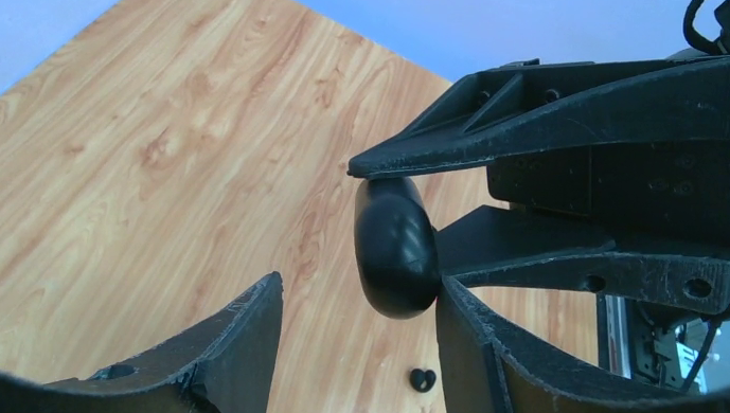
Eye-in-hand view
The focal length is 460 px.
Input: What distance separates the surface at column 237, row 180 from the camera? Answer in a sentence.
Output: It's roughly 49.2 cm from the lens.
Input: Depth to the surface at column 164, row 168, please. Tell me briefly.
Output: Roughly 46.9 cm from the viewpoint.
Input: Give the depth of the surface at column 372, row 87 relative to the camera. Tell me briefly.
Output: Roughly 65.9 cm.
Input: Depth of the surface at column 56, row 18 from the viewer? Tell me briefly.
Output: About 47.9 cm from the camera.
